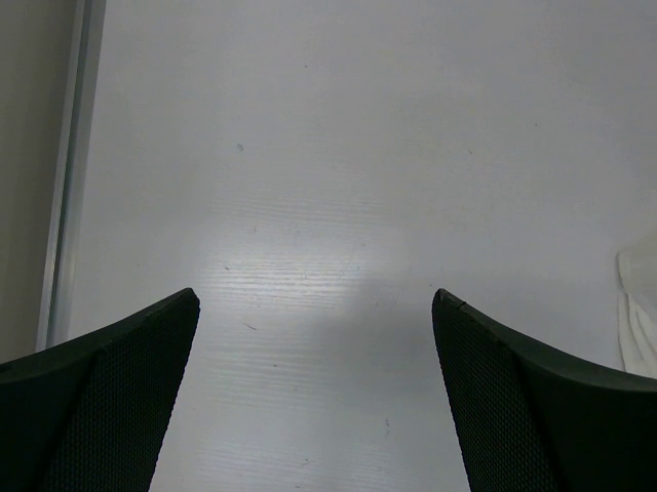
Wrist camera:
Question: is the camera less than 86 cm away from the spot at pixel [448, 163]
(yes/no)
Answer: Yes.

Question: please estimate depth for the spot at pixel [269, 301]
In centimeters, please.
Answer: It's about 36.7 cm away.

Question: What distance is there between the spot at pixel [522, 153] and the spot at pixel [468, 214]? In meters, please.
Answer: Roughly 0.076 m.

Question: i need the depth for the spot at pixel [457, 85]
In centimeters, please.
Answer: About 37.7 cm.

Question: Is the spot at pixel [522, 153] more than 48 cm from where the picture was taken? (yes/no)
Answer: No.

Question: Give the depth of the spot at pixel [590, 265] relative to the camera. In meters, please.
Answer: Its depth is about 0.349 m.

